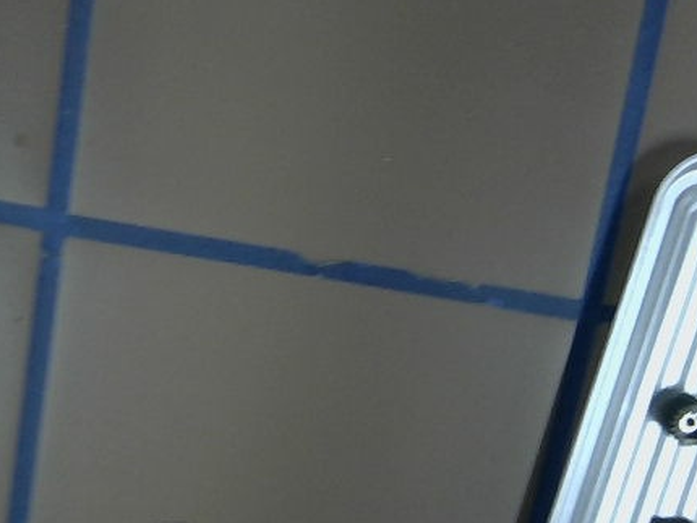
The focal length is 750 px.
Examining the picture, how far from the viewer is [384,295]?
13.20 inches

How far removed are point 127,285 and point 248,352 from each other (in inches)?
2.39

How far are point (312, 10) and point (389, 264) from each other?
11.3 cm

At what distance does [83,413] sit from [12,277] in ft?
0.224

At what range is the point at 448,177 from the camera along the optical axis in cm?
32.7

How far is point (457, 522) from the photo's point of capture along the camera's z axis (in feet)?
1.159

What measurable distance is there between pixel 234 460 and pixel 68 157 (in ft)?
0.503

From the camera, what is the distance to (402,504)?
13.84 inches

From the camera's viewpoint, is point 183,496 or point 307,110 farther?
point 183,496

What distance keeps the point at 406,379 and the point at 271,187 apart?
0.106 meters

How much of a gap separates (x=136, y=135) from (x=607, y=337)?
0.226m

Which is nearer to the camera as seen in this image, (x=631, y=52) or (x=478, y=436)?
(x=631, y=52)

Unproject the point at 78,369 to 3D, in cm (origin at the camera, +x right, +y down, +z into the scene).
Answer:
(-12.1, 4.9, 33.9)

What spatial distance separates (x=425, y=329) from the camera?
338 mm

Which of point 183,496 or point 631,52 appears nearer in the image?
point 631,52

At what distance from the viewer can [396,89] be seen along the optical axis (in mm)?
321

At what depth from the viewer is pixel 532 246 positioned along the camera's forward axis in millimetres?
333

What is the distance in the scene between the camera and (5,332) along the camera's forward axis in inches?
13.21

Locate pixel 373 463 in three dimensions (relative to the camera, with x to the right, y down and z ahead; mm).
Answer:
(12, 94, 348)

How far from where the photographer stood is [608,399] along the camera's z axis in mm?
343

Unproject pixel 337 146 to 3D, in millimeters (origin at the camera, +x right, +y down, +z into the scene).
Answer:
(-5, -49, 324)
